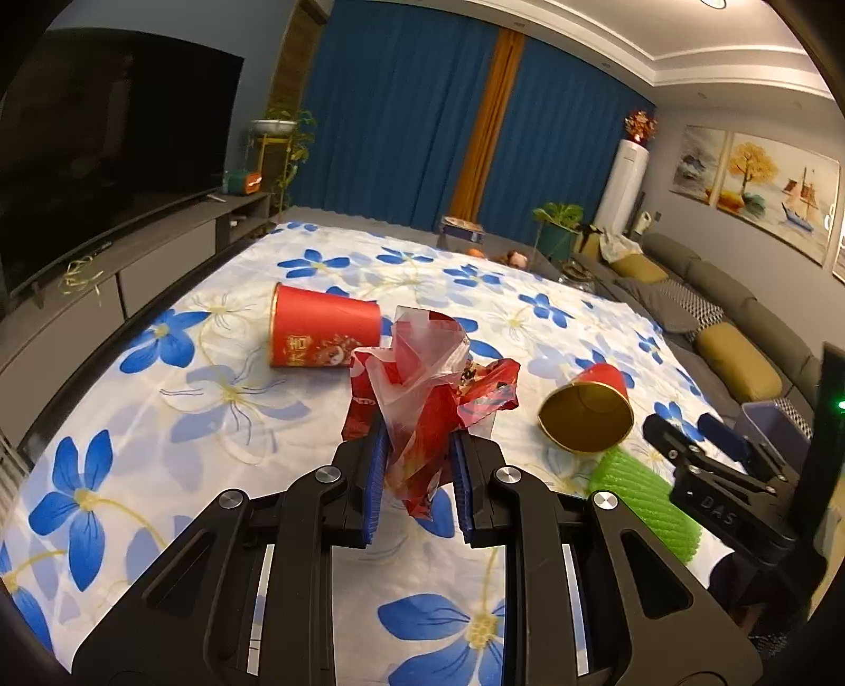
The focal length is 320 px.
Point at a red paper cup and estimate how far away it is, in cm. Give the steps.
Position in the image: (315, 330)
Edges: (324, 366), (326, 293)
Size in the image = √((326 - 324)² + (366 - 293)²) = 73 px
True size ≈ 5.4 cm
Depth = focal length · true size / size in the image = 320 · 5.4 / 73 = 23.7 cm
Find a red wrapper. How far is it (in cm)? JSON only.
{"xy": [423, 387], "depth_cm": 10.2}
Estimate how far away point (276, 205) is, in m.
2.068
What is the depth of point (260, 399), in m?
0.208
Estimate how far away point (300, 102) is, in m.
2.447
